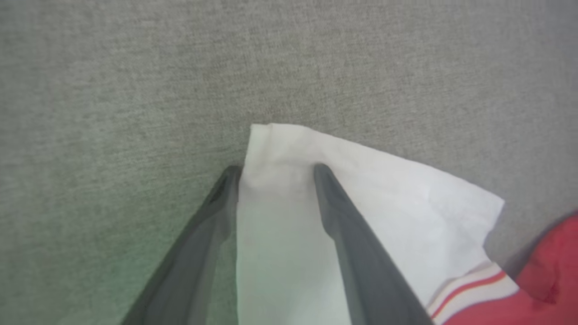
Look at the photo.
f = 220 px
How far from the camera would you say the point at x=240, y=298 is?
Around 99 millimeters.
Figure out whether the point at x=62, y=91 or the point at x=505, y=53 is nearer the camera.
The point at x=62, y=91.
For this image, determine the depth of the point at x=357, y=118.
Around 96 millimeters.
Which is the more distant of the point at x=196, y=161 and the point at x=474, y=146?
The point at x=474, y=146.
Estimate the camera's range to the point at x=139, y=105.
Around 78 millimeters.
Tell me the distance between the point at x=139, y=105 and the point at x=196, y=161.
Around 28 millimeters.
